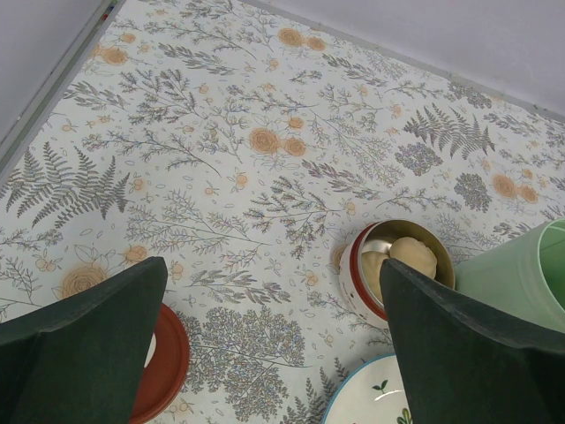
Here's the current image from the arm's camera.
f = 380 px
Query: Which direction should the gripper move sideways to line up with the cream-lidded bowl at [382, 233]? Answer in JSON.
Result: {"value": "right"}
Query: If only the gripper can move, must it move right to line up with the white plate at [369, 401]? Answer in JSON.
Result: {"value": true}
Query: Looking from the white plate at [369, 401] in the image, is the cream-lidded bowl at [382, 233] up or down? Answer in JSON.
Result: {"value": "up"}
